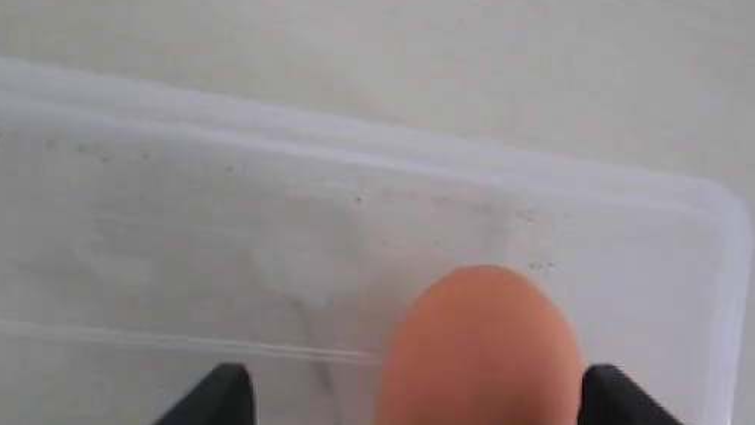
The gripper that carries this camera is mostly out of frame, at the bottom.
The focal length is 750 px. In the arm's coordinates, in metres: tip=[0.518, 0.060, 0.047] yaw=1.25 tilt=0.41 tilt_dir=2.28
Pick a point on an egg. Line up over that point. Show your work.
Egg: at (478, 416)
Where the gripper would land: (408, 396)
Gap right in the picture ~ 0.011 m
Gap up in the picture ~ -0.003 m
Picture right, in the arm's axes = (cos(yaw), sin(yaw)) = (cos(1.25), sin(1.25)) = (0.315, 0.949)
Picture up, in the arm's axes = (-sin(yaw), cos(yaw)) = (-0.949, 0.315)
Move = gap right * picture right + gap up * picture up = 0.011 * (0.315, 0.949) + (-0.003) * (-0.949, 0.315) = (0.006, 0.009) m
Goal = tip + move = (0.518, 0.060) + (0.006, 0.009) = (0.524, 0.069) m
Length of the move = sqrt(0.006**2 + 0.009**2) = 0.011 m
Lined up before moving (within 0.02 m)? 0.011 < 0.02, so yes
